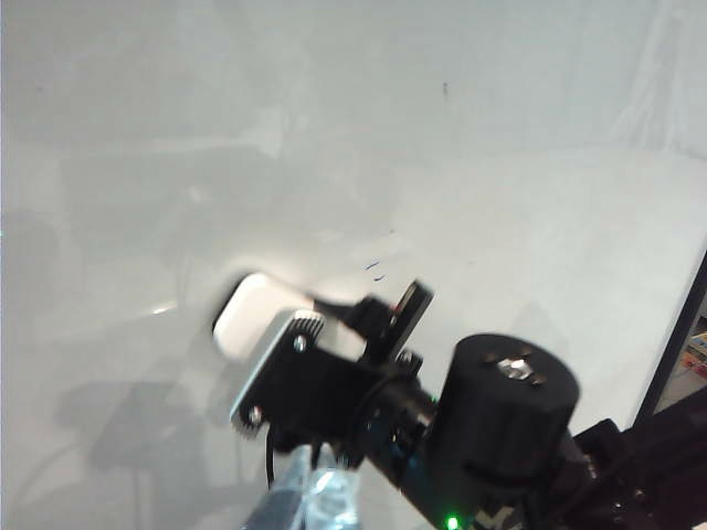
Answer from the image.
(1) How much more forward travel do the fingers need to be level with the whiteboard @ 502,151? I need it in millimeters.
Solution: 371 millimeters
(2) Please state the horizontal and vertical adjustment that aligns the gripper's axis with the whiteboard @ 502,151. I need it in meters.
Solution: right: 0.128 meters and down: 0.046 meters
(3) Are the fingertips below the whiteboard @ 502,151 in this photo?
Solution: yes
